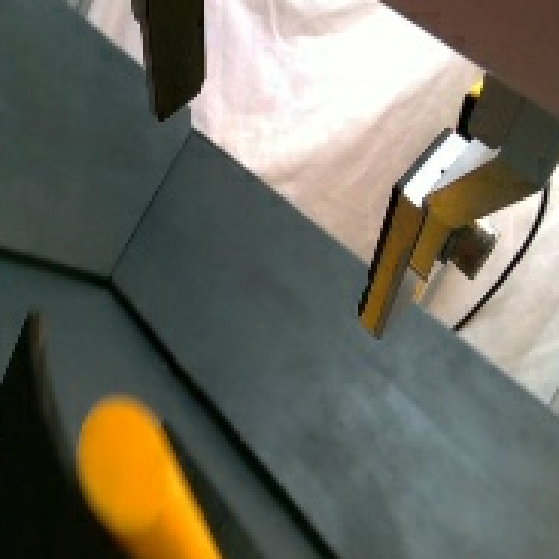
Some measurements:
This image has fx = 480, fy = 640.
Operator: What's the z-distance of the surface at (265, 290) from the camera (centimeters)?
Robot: Roughly 45.8 centimeters from the viewpoint.
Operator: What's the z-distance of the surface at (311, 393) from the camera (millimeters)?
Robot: 397 millimeters from the camera.
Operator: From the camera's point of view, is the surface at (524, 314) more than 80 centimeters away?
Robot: No
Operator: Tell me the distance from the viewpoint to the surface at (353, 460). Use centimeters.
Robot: Its depth is about 36.5 centimeters.
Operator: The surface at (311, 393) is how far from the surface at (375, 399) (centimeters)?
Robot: They're about 5.2 centimeters apart.
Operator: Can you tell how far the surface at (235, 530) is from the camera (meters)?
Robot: I'd estimate 0.222 meters.
